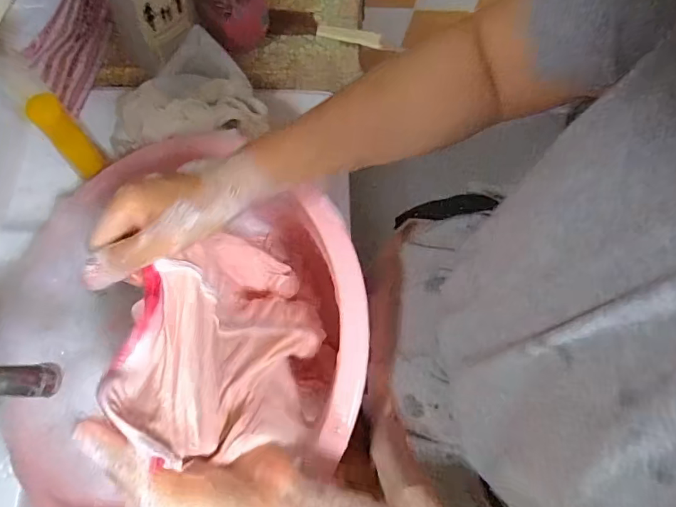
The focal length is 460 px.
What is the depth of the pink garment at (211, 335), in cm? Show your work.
Edges: (221, 232), (219, 463)
Physical size ~ 19.1 cm
Apparent size = sqrt((221 - 219)**2 + (463 - 232)**2) = 231 px
Depth = focal length * physical size / apparent size = 460 * 19.1 / 231 = 38.0 cm
